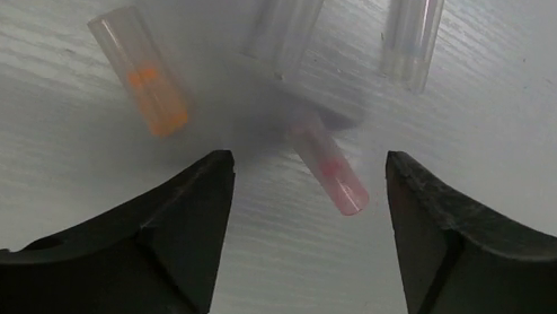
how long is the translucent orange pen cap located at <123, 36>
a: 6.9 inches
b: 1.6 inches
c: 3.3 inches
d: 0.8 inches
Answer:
b
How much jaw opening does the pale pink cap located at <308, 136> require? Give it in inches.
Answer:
0.5 inches
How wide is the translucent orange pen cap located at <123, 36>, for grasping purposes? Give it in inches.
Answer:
0.5 inches
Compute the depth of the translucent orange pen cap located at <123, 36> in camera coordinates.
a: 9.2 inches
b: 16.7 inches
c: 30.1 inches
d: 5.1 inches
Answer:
d
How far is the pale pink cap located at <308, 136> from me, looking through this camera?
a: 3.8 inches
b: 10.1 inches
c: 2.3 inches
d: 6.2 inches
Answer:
d
